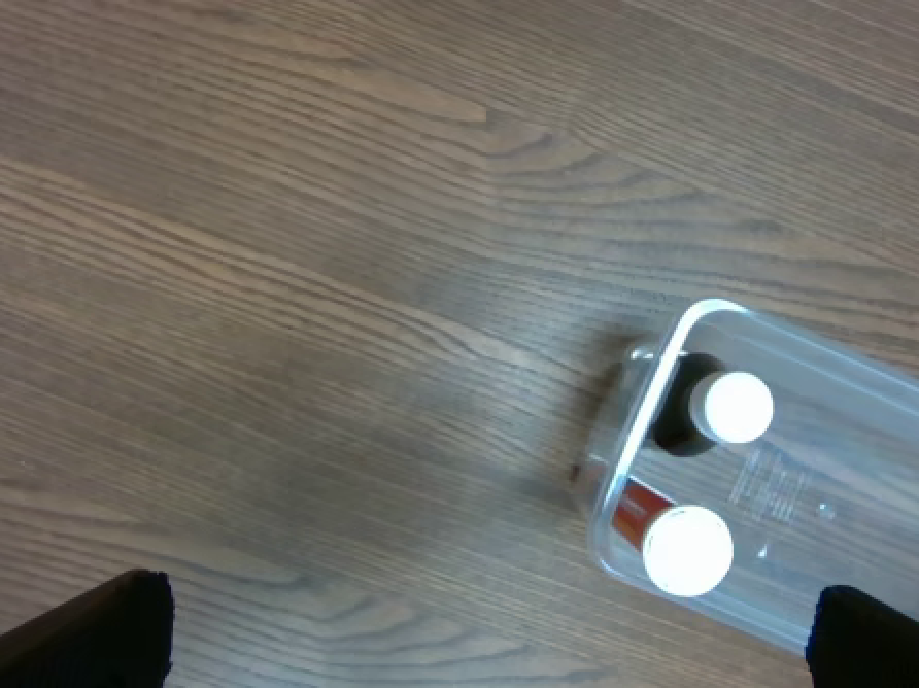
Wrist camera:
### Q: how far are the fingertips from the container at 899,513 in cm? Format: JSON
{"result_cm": 40.1}

